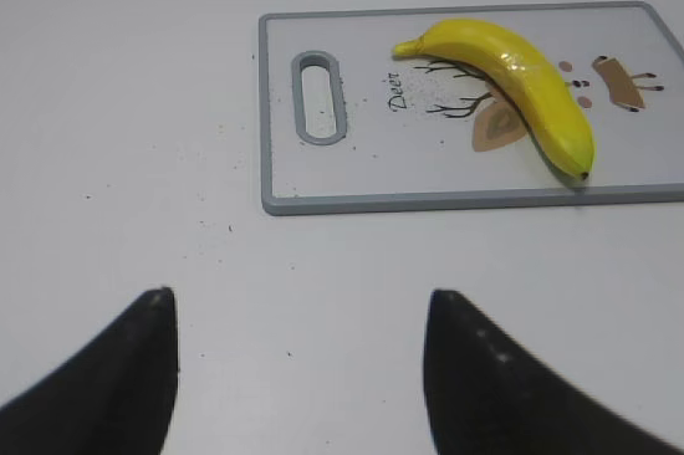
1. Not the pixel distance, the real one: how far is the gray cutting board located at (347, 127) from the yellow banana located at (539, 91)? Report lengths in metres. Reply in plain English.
The distance from the gray cutting board located at (347, 127) to the yellow banana located at (539, 91) is 0.142 m.
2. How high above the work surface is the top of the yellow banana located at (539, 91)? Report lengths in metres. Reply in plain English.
Measured up from the work surface, the highest point of the yellow banana located at (539, 91) is at 0.039 m.
